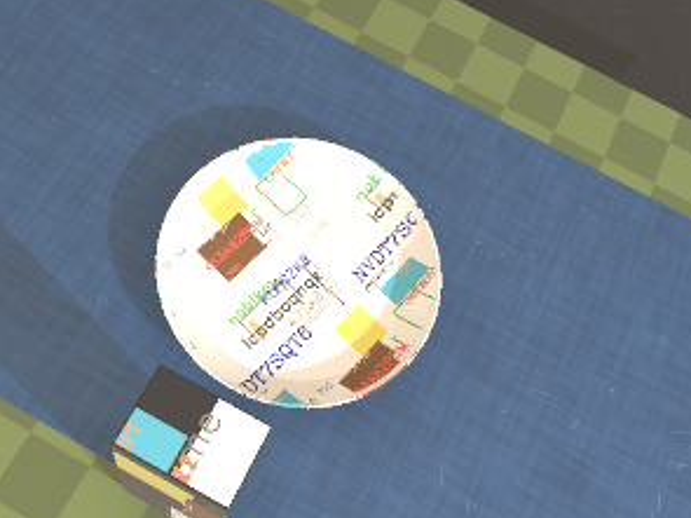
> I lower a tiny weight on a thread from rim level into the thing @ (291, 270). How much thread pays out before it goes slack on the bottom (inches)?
0.5
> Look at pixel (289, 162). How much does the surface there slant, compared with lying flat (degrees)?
36
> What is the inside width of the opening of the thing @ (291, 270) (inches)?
5.2
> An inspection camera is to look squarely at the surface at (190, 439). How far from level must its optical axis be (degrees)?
90
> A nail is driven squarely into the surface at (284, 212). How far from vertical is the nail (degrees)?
0
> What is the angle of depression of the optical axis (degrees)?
66
